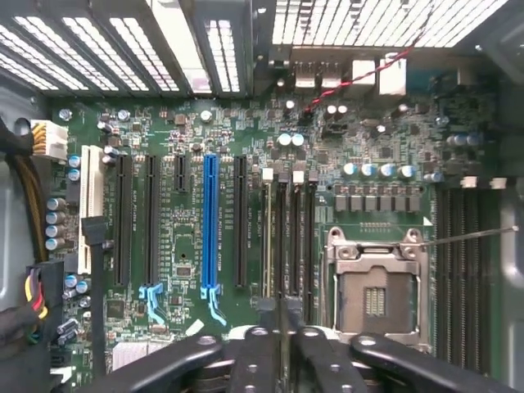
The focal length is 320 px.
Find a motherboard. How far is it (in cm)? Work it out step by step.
Pixel: (235, 204)
Edge pixels: (48, 242), (435, 235)
Span in pixels = √((435 − 48)² + (242 − 235)²) = 387 px
Physical span ≈ 27.1 cm
Depth = focal length × physical span / span in pixels = 320 × 27.1 / 387 = 22.4 cm
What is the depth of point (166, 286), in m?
0.23
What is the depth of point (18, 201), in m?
0.21
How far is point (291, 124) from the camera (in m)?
0.23
